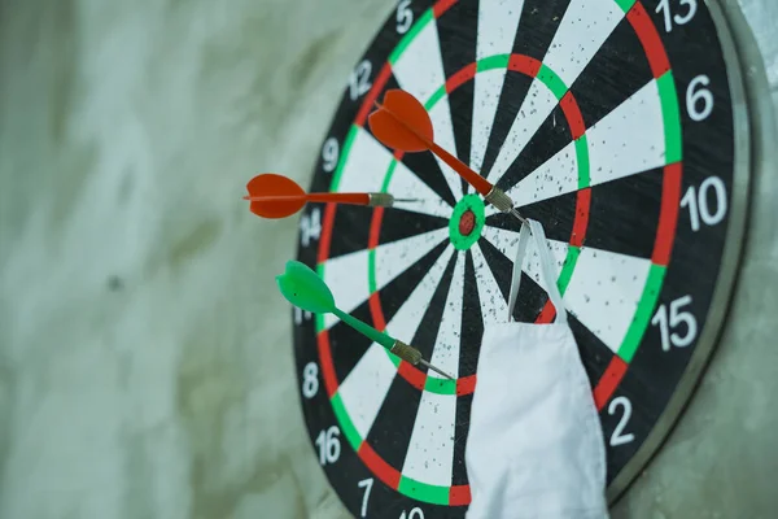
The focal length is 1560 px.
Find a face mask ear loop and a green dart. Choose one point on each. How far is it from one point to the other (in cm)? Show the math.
Face mask ear loop: at (549, 270), depth ≈ 88.8 cm
Green dart: at (324, 304), depth ≈ 93.1 cm
Offset in the image plane ≈ 13.1 cm
Depth offset = 93.1 - 88.8 = 4.3 cm
Total distance = √(offset in the image plane² + depth offset²) = √(13.1² + 4.3²) = 13.8 cm
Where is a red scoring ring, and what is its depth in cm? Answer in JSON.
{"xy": [575, 236], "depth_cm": 88.8}
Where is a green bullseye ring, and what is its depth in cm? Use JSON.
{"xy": [467, 222], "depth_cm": 96.2}
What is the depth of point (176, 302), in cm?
130.6
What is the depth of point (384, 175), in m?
1.061
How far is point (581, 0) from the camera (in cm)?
92.0
